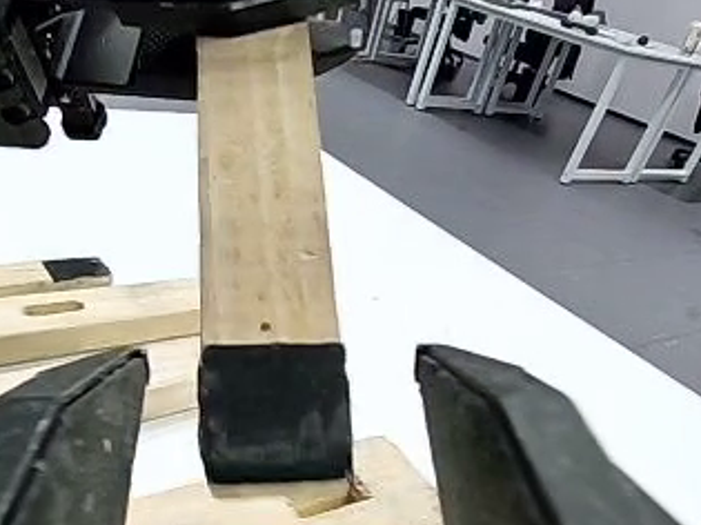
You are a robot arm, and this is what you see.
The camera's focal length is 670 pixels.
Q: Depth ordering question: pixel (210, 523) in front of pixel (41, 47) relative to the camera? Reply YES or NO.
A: NO
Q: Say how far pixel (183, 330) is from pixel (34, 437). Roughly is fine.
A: 31 centimeters
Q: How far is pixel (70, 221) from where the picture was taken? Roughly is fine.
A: 47 centimeters
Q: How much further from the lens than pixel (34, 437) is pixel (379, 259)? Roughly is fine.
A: 47 centimeters
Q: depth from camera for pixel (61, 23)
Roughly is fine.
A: 18 centimeters
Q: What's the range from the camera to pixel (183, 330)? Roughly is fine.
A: 37 centimeters
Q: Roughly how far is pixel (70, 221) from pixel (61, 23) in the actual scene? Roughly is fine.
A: 31 centimeters
